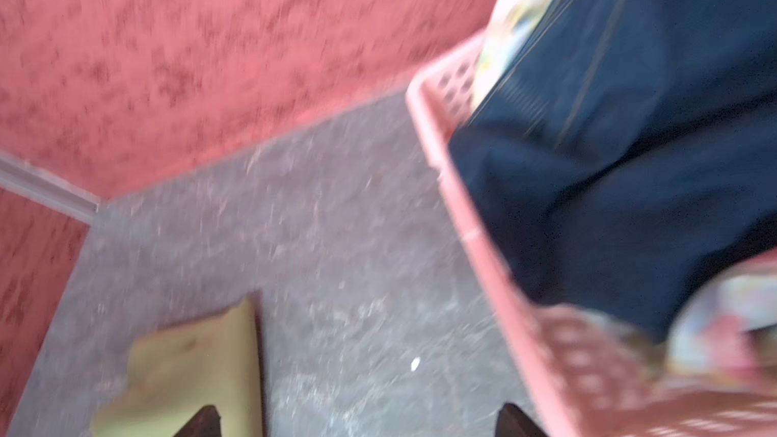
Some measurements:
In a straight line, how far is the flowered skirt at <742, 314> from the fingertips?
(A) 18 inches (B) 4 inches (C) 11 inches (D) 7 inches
(D)

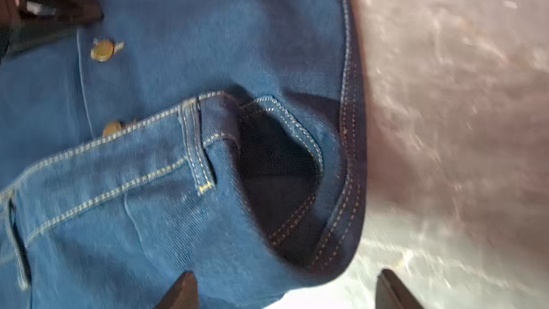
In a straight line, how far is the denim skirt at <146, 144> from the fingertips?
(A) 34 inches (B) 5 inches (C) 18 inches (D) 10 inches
(B)

